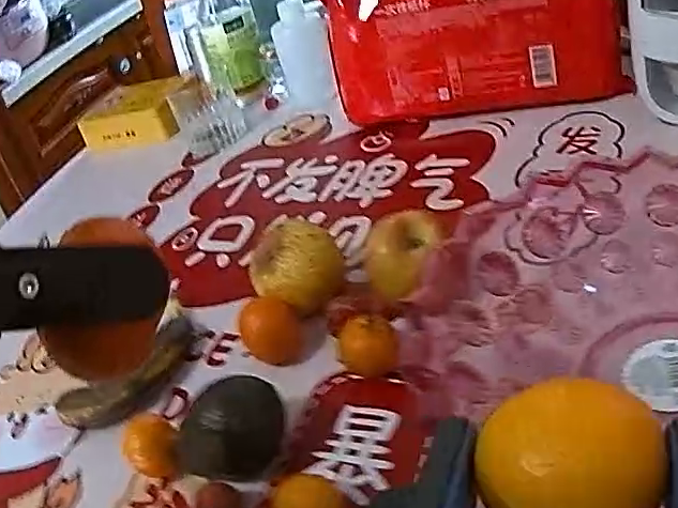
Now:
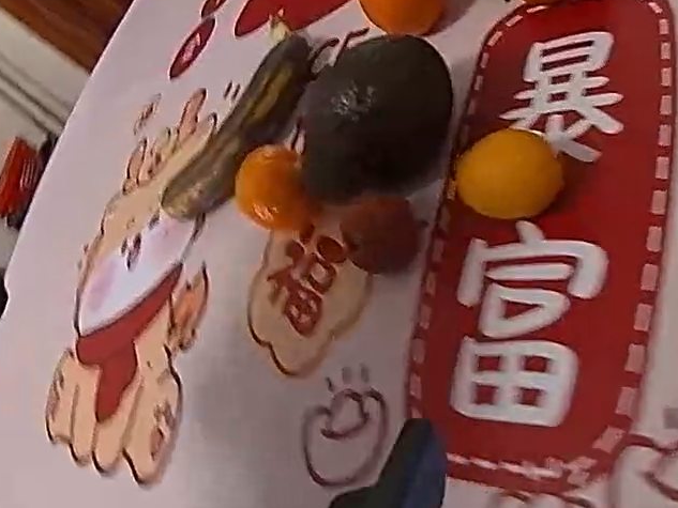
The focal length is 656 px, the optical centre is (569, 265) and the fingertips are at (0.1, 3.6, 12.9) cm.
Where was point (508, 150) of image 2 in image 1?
[310, 486]
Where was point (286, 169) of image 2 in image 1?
[163, 438]
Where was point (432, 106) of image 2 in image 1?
[268, 438]
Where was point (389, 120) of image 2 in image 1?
[238, 440]
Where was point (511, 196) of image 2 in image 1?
out of view
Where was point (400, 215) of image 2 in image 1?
[232, 501]
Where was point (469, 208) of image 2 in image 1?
out of view
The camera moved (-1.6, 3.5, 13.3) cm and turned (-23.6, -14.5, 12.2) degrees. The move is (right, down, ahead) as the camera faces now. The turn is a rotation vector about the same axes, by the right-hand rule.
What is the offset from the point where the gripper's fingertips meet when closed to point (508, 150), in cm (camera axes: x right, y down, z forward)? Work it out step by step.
Same point in image 1: (310, 486)
Lens distortion: too large to triangulate
Depth by eye: about 21.8 cm
Right of the camera = (x - centre x) * depth / focal length = (508 - 569) * 21.8 / 656 = -2.0 cm
Down from the camera = (y - centre y) * depth / focal length = (150 - 265) * 21.8 / 656 = -3.8 cm
Offset = (right, down, depth) - fingertips = (-2.0, -3.8, 21.8) - (0.1, 3.6, 12.9) = (-2.1, -7.4, 8.9) cm
Between the fingers? no
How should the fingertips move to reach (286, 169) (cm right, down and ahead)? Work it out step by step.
Same point in image 1: (163, 438)
Lens distortion: too large to triangulate
Depth by eye: about 27.1 cm
Right of the camera: about -12.6 cm
Down from the camera: about -4.3 cm
Offset = (right, down, depth) - fingertips = (-12.6, -4.3, 27.1) - (0.1, 3.6, 12.9) = (-12.7, -7.9, 14.2) cm
Between the fingers? no
